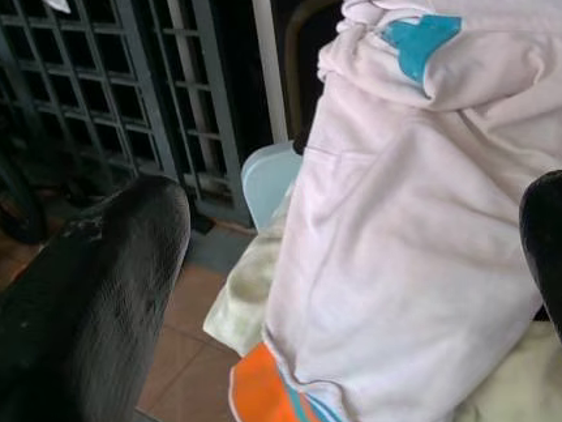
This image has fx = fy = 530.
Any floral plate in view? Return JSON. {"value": false}
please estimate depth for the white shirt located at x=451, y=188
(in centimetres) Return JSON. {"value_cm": 25.8}
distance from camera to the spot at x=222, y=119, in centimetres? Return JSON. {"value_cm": 120.3}
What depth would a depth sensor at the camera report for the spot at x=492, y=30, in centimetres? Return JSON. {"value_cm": 29.6}
